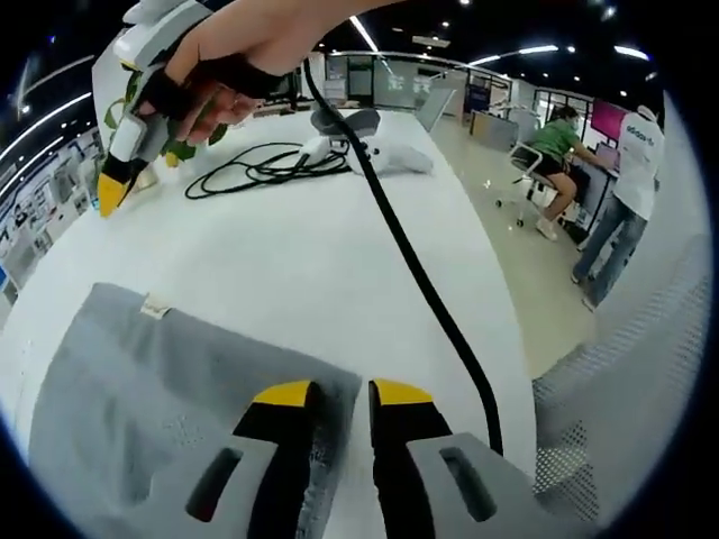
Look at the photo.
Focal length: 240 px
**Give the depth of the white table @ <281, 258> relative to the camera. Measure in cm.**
20.5

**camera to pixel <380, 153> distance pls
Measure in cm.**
32.3

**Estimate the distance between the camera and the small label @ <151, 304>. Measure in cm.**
16.2

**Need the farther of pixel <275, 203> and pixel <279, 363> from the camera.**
pixel <275, 203>

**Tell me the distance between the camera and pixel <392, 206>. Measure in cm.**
27.4

